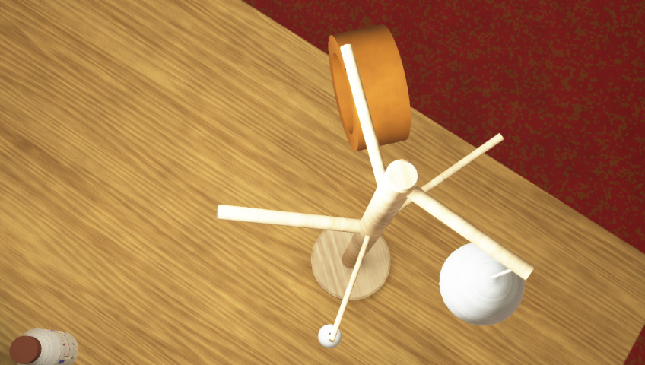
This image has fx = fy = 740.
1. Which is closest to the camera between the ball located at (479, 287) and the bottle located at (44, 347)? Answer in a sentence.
Weighing the ball located at (479, 287) against the bottle located at (44, 347) for camera distance, the nearer is the ball.
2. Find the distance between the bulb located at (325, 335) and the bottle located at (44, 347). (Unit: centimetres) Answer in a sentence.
Between the bulb located at (325, 335) and the bottle located at (44, 347), the distance is 33.7 cm.
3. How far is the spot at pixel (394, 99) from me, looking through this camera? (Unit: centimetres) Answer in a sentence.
Seen from the camera, the spot at pixel (394, 99) lies at a depth of 63.7 cm.
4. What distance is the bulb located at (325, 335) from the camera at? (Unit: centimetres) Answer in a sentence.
The camera sees the bulb located at (325, 335) at a depth of 69.8 cm.
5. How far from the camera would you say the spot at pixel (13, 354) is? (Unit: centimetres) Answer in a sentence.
The spot at pixel (13, 354) appears at a camera distance of 80.0 cm.
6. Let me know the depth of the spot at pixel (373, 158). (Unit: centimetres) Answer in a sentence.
The z-distance from the camera to the spot at pixel (373, 158) is 59.1 cm.
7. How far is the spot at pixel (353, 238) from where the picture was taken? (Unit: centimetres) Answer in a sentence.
The spot at pixel (353, 238) is at a depth of 77.7 cm.
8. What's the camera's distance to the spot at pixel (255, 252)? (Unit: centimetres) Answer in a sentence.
The spot at pixel (255, 252) is at a depth of 96.1 cm.
